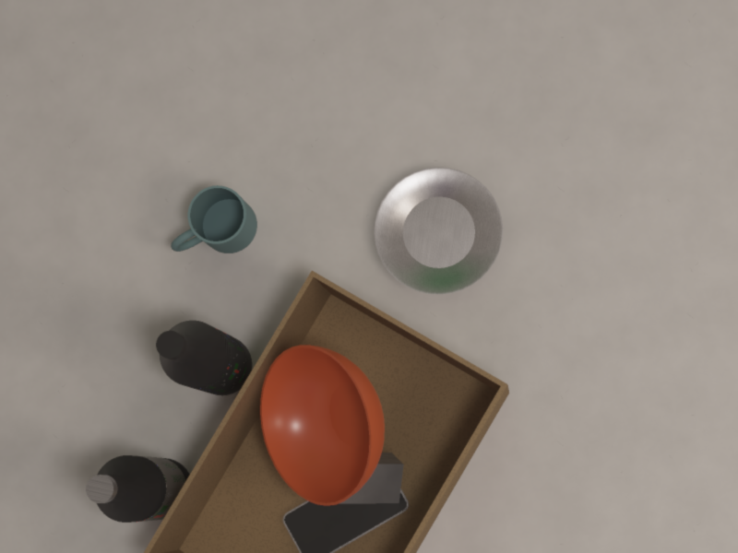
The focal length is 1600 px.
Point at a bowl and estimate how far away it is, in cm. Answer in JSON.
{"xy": [321, 423], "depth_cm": 189.3}
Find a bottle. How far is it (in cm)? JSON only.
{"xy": [136, 488], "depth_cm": 177.5}
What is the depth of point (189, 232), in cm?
196.3
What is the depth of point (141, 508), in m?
1.793
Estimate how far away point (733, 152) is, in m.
1.983
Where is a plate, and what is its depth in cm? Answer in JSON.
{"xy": [438, 230], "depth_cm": 200.3}
